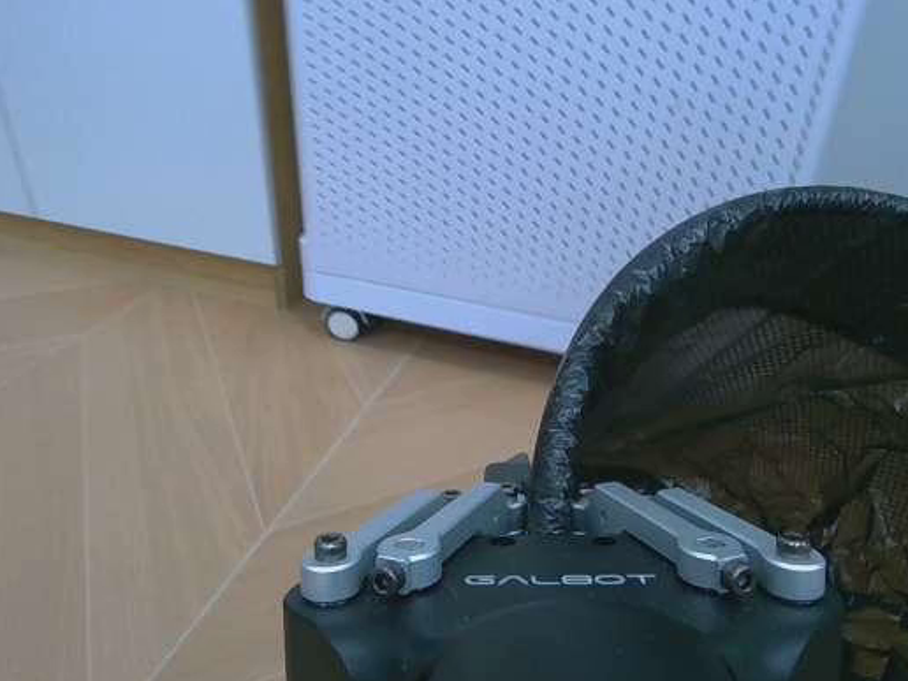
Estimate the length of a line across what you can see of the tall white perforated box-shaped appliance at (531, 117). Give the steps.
True size ≈ 53.7 cm
Edges: (298, 117), (827, 117)
Size in pixels = 827 - 298 = 529 px
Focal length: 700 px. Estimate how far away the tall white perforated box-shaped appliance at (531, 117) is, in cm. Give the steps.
Depth = focal length · true size / size in pixels = 700 · 53.7 / 529 = 71.1 cm
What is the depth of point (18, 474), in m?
0.657
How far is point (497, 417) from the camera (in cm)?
79.4
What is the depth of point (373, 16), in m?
0.683
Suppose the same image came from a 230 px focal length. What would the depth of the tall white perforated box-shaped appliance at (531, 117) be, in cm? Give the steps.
Depth = focal length · true size / size in pixels = 230 · 53.7 / 529 = 23.3 cm
